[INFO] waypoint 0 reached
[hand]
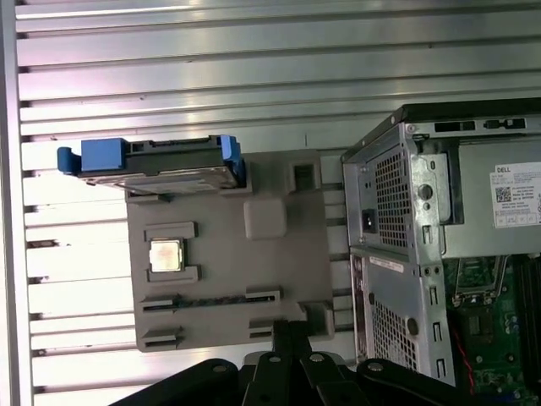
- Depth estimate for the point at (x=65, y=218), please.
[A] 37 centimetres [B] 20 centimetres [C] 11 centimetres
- [A] 37 centimetres
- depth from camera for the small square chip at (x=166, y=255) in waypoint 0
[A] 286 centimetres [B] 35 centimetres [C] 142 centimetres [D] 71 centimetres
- [B] 35 centimetres
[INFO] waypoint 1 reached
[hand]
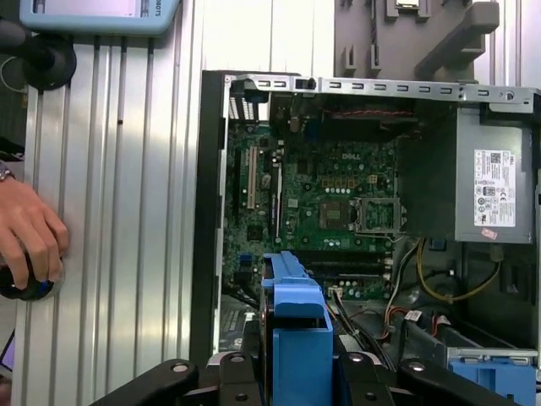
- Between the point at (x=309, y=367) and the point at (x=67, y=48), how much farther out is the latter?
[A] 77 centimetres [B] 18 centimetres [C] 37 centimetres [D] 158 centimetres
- [C] 37 centimetres
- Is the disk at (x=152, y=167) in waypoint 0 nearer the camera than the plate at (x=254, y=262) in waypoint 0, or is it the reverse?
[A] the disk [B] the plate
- [A] the disk
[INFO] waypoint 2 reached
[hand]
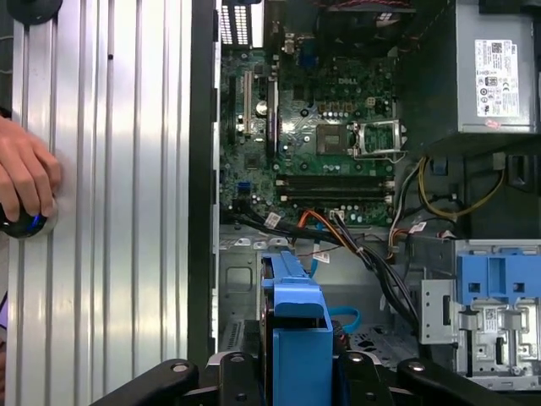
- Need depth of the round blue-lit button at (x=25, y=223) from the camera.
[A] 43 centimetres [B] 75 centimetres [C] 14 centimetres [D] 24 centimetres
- [A] 43 centimetres
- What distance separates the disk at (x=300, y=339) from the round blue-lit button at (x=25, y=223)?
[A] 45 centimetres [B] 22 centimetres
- [A] 45 centimetres
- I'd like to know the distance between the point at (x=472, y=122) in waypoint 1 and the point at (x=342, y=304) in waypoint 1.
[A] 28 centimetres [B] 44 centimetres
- [A] 28 centimetres
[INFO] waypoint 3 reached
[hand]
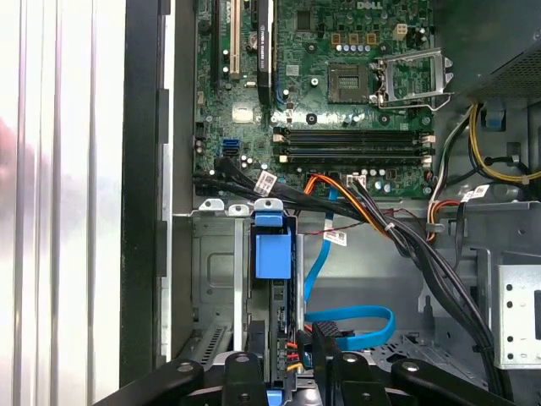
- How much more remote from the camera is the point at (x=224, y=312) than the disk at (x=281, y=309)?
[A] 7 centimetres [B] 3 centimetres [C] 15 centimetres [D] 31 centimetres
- [C] 15 centimetres
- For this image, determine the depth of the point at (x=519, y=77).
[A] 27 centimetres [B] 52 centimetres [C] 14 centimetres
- [A] 27 centimetres
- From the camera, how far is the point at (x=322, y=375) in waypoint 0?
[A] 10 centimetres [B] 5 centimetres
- [A] 10 centimetres
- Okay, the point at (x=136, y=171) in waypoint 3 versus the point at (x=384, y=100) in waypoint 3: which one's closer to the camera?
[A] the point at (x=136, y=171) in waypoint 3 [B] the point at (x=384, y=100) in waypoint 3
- [A] the point at (x=136, y=171) in waypoint 3
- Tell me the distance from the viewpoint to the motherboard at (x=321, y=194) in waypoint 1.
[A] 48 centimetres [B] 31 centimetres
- [A] 48 centimetres
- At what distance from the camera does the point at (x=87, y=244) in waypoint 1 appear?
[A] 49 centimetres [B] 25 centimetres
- [A] 49 centimetres
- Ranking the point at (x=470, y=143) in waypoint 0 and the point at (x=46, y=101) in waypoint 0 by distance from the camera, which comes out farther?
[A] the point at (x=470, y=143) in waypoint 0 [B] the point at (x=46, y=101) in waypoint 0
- [B] the point at (x=46, y=101) in waypoint 0
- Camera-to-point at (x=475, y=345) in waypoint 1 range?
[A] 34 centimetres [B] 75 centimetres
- [A] 34 centimetres
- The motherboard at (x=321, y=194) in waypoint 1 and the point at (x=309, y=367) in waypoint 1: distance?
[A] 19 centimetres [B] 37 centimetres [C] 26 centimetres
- [B] 37 centimetres
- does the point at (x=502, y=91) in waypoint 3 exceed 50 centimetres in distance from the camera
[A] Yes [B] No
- [B] No
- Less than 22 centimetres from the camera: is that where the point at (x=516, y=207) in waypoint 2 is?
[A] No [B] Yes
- [A] No
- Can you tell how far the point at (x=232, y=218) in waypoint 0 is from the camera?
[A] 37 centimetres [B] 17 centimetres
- [A] 37 centimetres
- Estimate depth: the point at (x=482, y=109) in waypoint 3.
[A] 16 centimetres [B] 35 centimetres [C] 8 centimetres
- [B] 35 centimetres
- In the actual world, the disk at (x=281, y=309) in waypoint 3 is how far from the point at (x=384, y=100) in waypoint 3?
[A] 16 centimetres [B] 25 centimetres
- [B] 25 centimetres
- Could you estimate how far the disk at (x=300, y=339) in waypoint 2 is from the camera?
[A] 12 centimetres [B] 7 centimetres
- [A] 12 centimetres
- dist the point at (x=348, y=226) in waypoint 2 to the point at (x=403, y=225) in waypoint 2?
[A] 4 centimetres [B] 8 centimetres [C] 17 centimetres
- [B] 8 centimetres
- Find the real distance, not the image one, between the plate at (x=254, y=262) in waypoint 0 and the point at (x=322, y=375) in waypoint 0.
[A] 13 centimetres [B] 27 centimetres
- [B] 27 centimetres
